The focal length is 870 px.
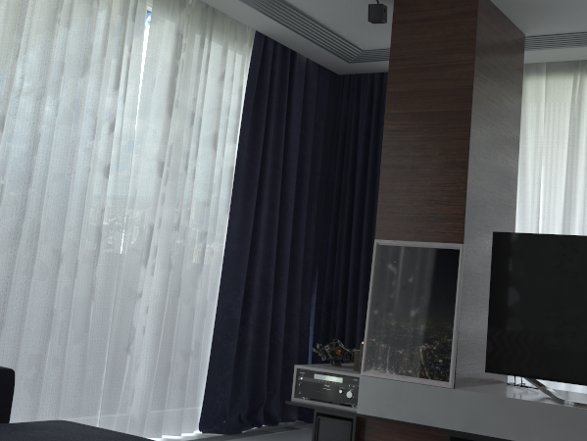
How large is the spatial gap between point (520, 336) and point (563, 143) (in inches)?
73.8

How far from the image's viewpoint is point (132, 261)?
4806 millimetres

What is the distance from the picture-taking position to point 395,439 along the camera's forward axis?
4438 millimetres

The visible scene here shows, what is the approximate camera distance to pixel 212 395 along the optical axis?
17.8 feet

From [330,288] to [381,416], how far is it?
6.61 ft

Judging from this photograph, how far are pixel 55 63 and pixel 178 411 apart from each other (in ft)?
7.04

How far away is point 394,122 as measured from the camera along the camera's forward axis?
183 inches

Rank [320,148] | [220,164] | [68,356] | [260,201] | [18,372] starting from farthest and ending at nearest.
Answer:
[320,148] → [260,201] → [220,164] → [68,356] → [18,372]

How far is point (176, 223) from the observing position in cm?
503

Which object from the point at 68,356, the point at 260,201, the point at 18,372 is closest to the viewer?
the point at 18,372

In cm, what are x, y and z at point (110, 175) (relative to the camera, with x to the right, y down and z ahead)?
(-98, -24, 461)

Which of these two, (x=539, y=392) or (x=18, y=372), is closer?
(x=18, y=372)

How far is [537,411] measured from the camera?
403 cm

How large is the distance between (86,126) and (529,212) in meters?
2.97

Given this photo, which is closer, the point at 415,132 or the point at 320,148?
the point at 415,132

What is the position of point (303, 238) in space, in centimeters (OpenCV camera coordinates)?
(7, 12, 616)

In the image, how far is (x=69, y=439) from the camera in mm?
3020

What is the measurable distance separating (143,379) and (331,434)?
1108 mm

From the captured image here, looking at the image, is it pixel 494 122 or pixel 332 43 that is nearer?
pixel 494 122

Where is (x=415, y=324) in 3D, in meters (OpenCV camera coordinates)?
(0.61, 0.52, 4.42)

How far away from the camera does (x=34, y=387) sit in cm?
423

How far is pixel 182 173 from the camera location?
16.6 feet

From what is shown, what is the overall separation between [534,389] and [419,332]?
791 millimetres
